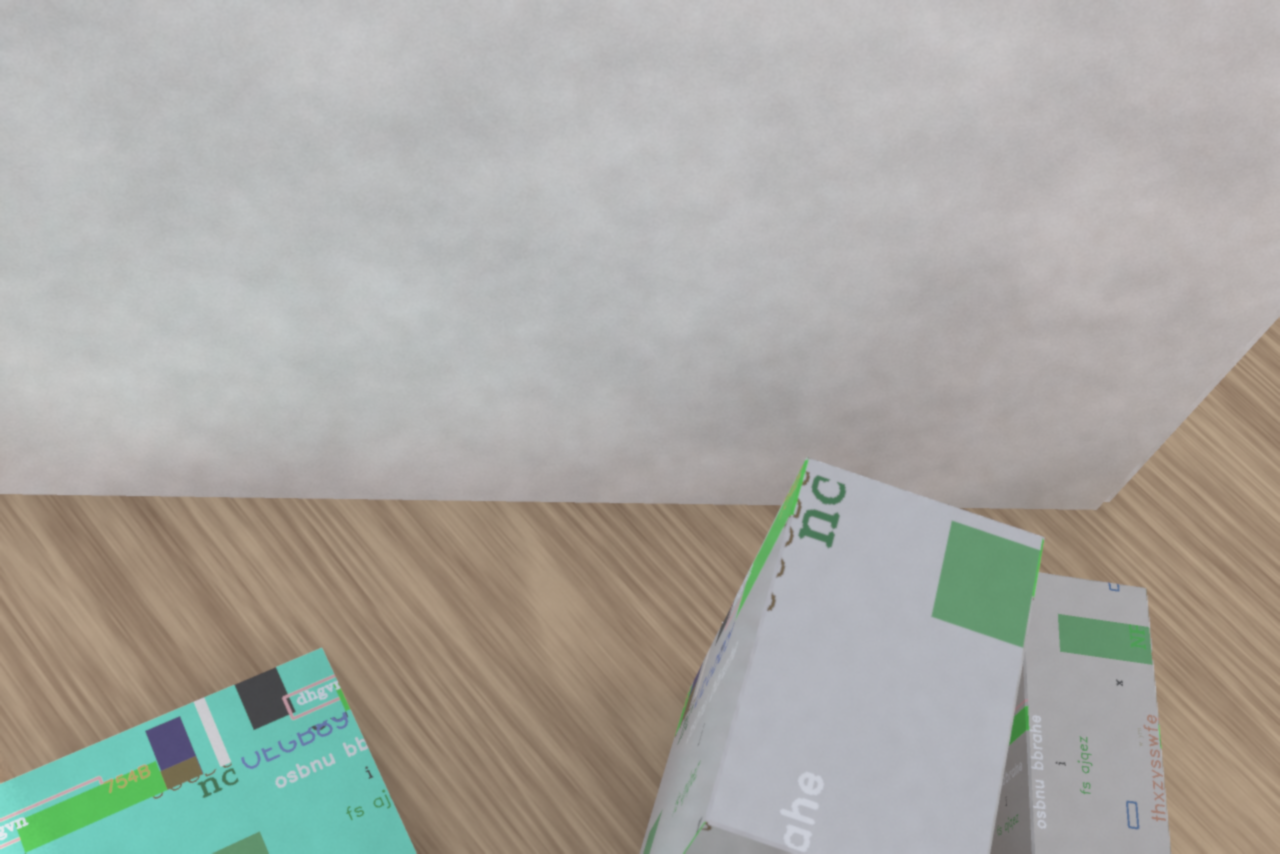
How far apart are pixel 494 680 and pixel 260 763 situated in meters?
0.084

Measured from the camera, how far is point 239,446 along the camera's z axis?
1.658 ft

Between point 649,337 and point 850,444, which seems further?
point 850,444

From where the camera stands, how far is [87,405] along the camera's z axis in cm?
47.7

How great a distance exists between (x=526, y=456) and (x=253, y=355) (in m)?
0.108

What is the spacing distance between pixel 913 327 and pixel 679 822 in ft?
0.565

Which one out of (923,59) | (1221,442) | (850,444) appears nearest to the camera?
(923,59)

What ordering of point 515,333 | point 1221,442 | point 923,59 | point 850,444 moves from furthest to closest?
1. point 1221,442
2. point 850,444
3. point 515,333
4. point 923,59

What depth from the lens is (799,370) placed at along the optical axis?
483 mm

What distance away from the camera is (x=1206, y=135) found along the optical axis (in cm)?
39.2

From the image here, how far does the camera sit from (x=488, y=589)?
53.4 centimetres

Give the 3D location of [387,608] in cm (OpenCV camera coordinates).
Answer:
(-8.9, 6.4, 52.5)

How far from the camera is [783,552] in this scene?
36.1cm

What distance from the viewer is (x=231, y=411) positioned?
485 millimetres

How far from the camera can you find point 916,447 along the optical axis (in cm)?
53.4

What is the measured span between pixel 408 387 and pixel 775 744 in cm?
19.6

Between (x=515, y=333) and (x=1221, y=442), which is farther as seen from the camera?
(x=1221, y=442)

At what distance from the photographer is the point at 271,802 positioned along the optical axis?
1.539ft

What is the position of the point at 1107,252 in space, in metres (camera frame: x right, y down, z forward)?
(0.137, -0.051, 0.436)

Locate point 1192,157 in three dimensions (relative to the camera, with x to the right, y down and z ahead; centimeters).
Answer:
(14.8, -7.2, 40.0)

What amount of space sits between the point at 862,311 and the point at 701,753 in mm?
147

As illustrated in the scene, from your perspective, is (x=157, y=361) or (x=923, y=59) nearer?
(x=923, y=59)

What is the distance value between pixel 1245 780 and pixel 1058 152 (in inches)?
10.64
